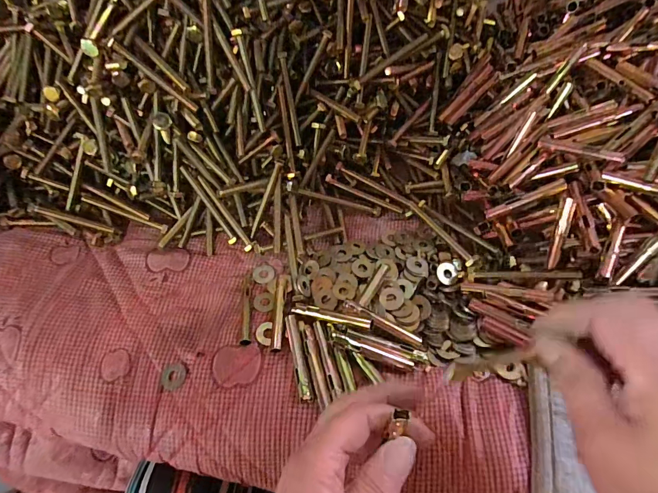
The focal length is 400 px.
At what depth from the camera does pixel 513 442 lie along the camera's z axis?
10.55 inches

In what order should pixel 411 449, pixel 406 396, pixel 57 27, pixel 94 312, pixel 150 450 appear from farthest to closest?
1. pixel 57 27
2. pixel 94 312
3. pixel 150 450
4. pixel 406 396
5. pixel 411 449

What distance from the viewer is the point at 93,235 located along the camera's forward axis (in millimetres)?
374

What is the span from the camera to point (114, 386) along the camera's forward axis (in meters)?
0.30

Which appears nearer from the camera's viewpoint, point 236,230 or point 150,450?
point 150,450

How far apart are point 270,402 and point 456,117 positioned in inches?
12.77

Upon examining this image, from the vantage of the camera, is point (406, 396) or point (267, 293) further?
point (267, 293)

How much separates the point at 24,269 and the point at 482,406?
39.9 cm

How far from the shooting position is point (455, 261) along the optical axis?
1.148ft

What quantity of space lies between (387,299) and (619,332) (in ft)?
0.56

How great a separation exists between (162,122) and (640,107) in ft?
1.29

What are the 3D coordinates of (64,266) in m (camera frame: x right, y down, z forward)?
(-0.237, 0.018, 0.356)

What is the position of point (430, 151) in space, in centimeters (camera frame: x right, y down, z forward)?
(10.3, -9.7, 40.5)

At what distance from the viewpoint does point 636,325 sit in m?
0.17

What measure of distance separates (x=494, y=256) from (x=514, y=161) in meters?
0.09

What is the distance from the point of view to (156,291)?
1.121ft

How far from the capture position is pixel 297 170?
1.288ft

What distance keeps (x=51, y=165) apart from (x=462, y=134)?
1.344ft

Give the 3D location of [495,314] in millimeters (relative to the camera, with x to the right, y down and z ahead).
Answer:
(130, 53, 308)

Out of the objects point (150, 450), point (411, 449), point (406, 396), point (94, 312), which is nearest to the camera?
point (411, 449)

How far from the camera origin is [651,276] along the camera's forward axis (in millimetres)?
292

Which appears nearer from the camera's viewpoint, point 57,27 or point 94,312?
point 94,312

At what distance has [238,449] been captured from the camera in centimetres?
28.2
